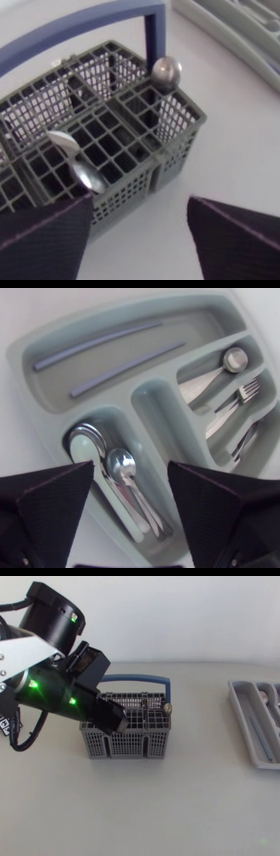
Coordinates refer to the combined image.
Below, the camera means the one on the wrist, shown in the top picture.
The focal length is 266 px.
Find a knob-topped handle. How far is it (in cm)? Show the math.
Pixel: (169, 69)
Edge pixels: (158, 90), (174, 59)
Size in the image = √((174 - 158)² + (90 - 59)²) = 35 px
True size ≈ 3.3 cm
Distance from the camera = focal length × true size / size in the image = 266 × 3.3 / 35 = 25.1 cm
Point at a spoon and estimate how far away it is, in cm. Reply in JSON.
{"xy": [76, 165], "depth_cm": 18.4}
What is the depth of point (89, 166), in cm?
19.6
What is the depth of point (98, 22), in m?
0.162
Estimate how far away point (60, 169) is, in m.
0.207
